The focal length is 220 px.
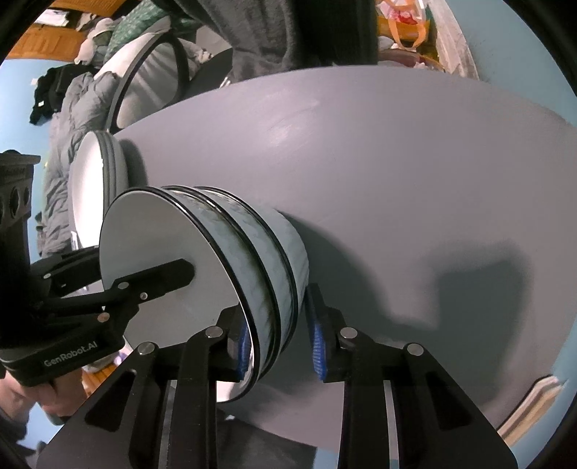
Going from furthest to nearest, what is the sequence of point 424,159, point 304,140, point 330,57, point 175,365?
1. point 330,57
2. point 304,140
3. point 424,159
4. point 175,365

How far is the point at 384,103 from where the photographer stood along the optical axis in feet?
0.37

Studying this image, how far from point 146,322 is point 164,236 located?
63mm

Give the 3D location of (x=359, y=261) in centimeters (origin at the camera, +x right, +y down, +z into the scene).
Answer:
(4.5, 1.7, 13.6)

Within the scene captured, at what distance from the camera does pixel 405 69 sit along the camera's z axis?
102 mm

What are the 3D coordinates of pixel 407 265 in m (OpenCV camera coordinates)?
(0.074, 0.019, 0.125)

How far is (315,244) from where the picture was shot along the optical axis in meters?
0.15

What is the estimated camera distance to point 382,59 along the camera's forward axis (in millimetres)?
406

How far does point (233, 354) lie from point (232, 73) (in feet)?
1.53

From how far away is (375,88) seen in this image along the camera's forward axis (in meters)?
0.11

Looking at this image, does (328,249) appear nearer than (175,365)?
No

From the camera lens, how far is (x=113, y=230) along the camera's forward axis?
10.0 cm

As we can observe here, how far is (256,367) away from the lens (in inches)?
3.11

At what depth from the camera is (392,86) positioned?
0.11 metres

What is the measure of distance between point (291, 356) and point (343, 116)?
183 millimetres

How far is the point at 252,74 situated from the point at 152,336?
0.42 m

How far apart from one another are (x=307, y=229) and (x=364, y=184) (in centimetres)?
4.7

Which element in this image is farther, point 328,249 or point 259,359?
point 328,249

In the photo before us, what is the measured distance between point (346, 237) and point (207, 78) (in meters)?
0.47

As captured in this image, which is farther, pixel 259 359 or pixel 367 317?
pixel 367 317

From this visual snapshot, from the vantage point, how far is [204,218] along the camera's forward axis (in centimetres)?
8.2

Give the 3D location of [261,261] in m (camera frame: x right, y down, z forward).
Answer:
(-0.011, 0.011, 0.090)

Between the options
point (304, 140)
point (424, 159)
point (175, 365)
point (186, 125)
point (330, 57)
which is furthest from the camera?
point (330, 57)
